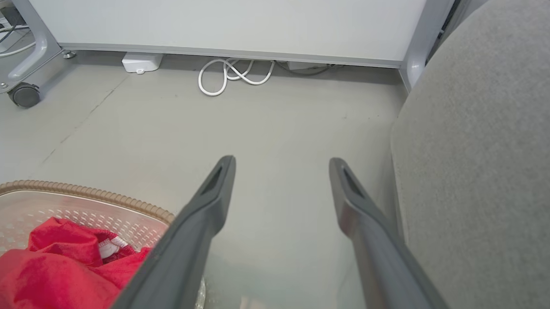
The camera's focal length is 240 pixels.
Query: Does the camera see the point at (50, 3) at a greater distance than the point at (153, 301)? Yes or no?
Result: yes
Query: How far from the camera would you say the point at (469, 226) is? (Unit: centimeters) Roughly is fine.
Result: 16
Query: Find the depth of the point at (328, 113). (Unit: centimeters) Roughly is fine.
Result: 56
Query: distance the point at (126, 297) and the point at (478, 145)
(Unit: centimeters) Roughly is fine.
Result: 22
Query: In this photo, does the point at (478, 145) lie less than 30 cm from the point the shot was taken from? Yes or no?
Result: yes
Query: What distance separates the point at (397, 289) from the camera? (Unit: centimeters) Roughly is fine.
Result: 6
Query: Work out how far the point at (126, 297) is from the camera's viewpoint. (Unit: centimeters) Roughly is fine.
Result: 5
